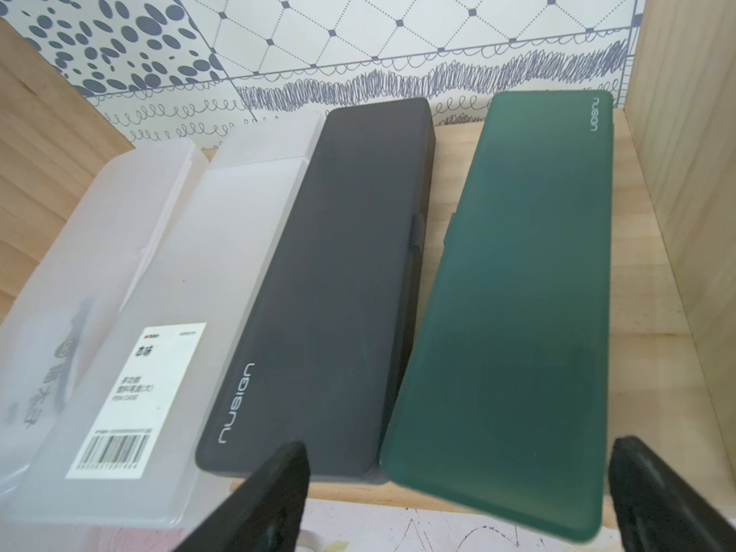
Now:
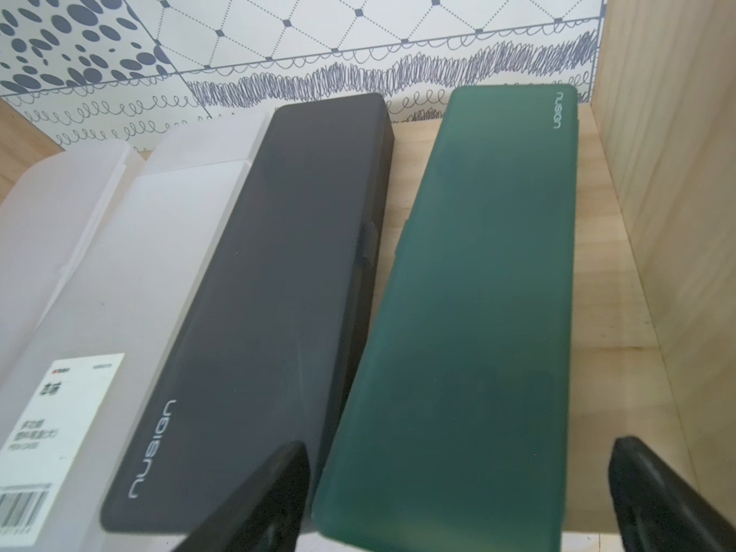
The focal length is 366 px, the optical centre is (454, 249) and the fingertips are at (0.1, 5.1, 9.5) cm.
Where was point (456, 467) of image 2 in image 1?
[506, 428]
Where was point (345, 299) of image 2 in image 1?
[400, 281]
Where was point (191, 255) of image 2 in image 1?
[259, 240]
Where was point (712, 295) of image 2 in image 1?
out of view
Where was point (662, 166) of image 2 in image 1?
[696, 165]
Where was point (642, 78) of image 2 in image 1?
[677, 84]
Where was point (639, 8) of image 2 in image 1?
[676, 20]
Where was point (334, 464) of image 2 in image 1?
[396, 422]
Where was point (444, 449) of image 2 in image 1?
[495, 413]
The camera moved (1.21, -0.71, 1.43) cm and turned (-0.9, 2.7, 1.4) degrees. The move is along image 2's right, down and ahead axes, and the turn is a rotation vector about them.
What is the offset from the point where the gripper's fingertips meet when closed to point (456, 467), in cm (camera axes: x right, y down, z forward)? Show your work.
Same point in image 1: (506, 428)
Lens distortion: small
With the camera's turn undone = (506, 428) rotated by (0.9, -2.7, -1.4) degrees = (492, 419)
Parallax in y = 419 - 467 = -48 px
Pixels from centre = 419 - 249 = 170 px
Depth = (focal length * move down - pixels from centre * move ahead) / parallax = (366 * (-0.71) - 170 * 1.43) / (-48) = (-259.86 - 243.1) / (-48) = -502.96 / (-48) = 10.5 cm
Right of the camera ≈ 0.1 cm
Down from the camera ≈ 5.8 cm
Offset = (right, down, depth) - fingertips = (0.1, 5.8, 10.5) - (0.1, 5.1, 9.5) = (0.0, 0.7, 1.0) cm
Would the fingertips close on that exact spot? maybe
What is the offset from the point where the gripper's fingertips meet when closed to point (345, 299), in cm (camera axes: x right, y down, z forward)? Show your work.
Same point in image 1: (400, 281)
Lens distortion: small
With the camera's turn undone = (400, 281) rotated by (0.9, -2.7, -1.4) degrees = (383, 277)
Parallax in x = 383 - 345 = 38 px
Pixels from centre = 383 - 454 = -71 px
Depth = (focal length * move right - pixels from centre * move ahead) / parallax = (366 * 1.21 - (-71) * 1.43) / 38 = (442.86 - (-101.53)) / 38 = 544.39 / 38 = 14.3 cm
Right of the camera ≈ -4.3 cm
Down from the camera ≈ 1.8 cm
Offset = (right, down, depth) - fingertips = (-4.3, 1.8, 14.3) - (0.1, 5.1, 9.5) = (-4.4, -3.3, 4.8) cm
Would the fingertips close on that exact spot? no
